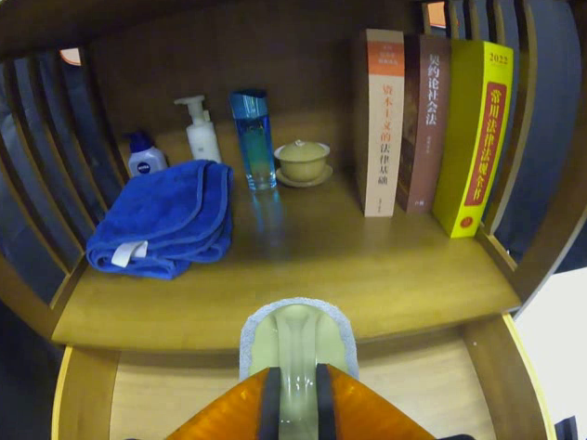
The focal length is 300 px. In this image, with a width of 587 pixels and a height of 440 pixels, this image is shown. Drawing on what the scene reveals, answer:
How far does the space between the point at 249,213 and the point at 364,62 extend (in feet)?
0.923

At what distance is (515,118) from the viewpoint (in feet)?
0.775

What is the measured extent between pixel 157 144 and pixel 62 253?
0.888 ft

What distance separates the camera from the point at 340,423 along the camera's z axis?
7.8cm

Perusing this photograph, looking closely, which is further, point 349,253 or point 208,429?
point 349,253

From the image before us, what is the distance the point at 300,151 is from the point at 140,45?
345 mm

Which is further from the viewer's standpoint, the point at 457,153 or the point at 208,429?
the point at 457,153

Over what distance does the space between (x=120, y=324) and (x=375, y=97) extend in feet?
1.315

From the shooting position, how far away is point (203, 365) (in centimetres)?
35.6

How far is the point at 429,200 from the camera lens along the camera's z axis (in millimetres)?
391

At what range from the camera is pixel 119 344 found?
0.255 metres

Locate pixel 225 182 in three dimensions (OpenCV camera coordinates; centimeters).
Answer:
(-8.6, -5.6, 37.8)

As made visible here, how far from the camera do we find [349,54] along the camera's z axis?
39.4 centimetres

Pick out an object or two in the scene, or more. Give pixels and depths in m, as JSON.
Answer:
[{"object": "wooden drawer", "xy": [424, 383], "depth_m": 0.303}, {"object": "folded blue towel", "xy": [164, 216], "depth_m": 0.338}, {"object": "wooden countertop", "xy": [341, 277], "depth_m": 0.316}, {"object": "white pump bottle", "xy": [200, 133], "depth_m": 0.446}, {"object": "small blue-capped bottle", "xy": [145, 156], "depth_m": 0.453}, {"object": "lidded cup", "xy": [303, 161], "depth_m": 0.436}]

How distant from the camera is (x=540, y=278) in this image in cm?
22.2

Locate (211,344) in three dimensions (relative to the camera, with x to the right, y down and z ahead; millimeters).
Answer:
(-77, 132, 254)

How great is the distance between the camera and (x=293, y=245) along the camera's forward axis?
0.367m

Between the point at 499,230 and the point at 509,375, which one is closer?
the point at 509,375
